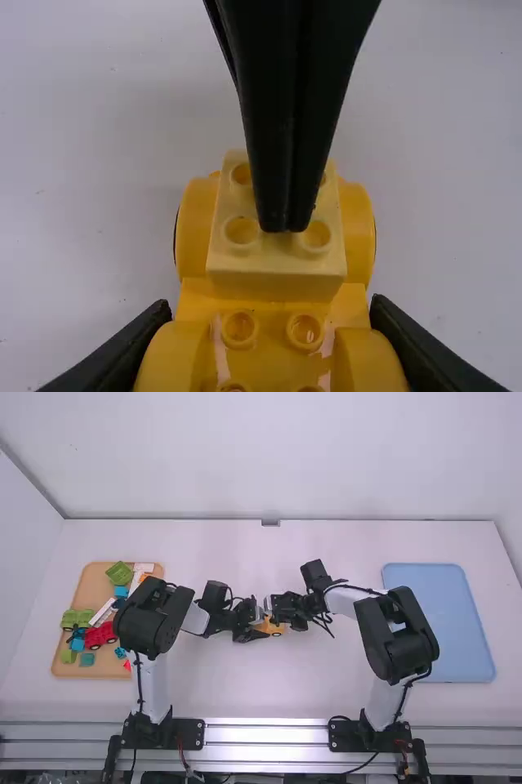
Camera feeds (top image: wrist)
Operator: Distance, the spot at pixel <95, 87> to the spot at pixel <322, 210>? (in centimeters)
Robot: Close to 16.0 cm.
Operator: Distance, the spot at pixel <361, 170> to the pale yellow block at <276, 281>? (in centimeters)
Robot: Close to 8.4 cm.
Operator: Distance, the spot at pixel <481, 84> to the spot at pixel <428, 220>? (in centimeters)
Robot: Close to 11.2 cm.
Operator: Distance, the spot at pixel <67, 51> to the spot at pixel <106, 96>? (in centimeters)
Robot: Close to 6.0 cm.
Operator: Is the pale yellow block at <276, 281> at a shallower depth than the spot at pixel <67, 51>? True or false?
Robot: true
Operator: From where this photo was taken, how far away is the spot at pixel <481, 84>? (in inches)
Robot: Around 7.3 in.
